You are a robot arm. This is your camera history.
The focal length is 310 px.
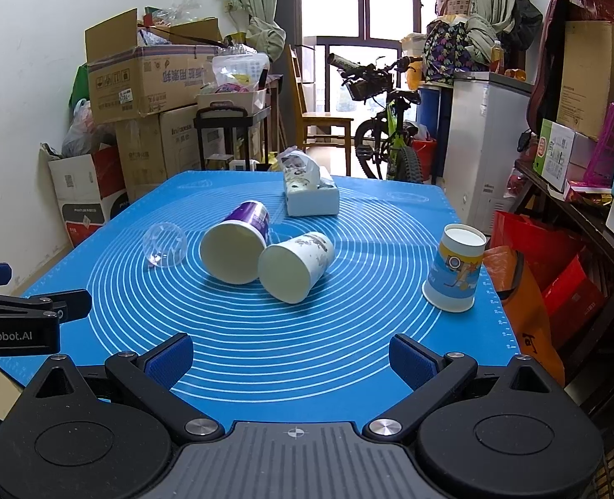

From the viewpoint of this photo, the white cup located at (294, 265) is 321 mm away.
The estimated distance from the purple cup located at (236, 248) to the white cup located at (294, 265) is 76 mm.
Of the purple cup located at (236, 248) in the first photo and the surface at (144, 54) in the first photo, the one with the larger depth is the surface at (144, 54) in the first photo.
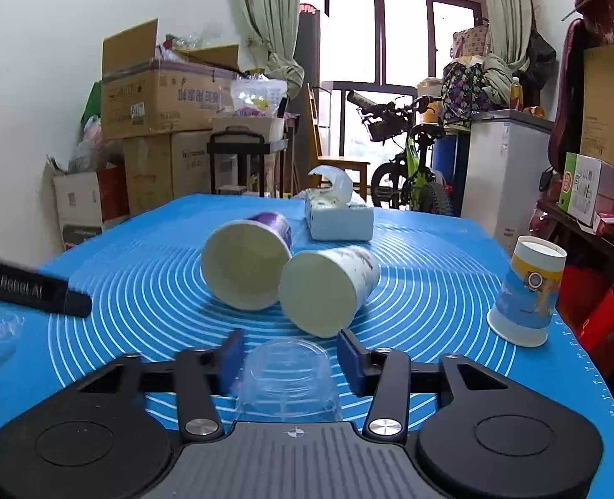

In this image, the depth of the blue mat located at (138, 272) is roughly 332 mm.
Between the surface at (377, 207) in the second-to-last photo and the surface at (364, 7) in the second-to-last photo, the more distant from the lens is the surface at (364, 7) in the second-to-last photo.
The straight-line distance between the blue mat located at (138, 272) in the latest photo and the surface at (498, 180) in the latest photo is 1463 mm.
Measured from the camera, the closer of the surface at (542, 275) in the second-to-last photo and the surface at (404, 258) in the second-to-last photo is the surface at (404, 258) in the second-to-last photo.
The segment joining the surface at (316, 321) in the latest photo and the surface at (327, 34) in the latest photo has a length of 2795 mm.
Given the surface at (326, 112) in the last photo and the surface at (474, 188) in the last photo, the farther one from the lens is the surface at (326, 112) in the last photo.
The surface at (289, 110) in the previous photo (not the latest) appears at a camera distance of 1983 mm.
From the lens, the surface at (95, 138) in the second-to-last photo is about 952 mm away.
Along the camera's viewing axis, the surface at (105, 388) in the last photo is 69 mm out.
